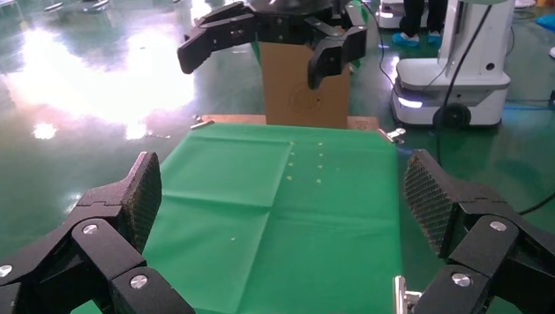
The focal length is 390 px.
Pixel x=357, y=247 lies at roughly 720 millimeters from the camera.
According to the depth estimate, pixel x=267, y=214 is 781 millimeters from the camera.
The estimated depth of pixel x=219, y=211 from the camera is 789 millimeters.
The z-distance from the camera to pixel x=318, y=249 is 716 millimeters.
